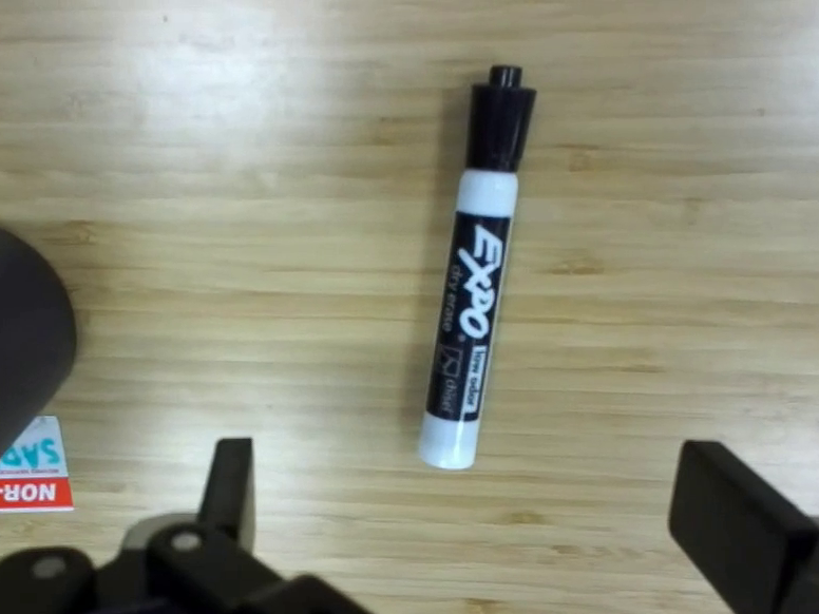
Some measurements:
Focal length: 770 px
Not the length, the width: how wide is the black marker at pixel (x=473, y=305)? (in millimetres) 17
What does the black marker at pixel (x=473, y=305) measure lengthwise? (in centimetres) 12.4
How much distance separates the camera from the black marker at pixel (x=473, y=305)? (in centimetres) 23.4
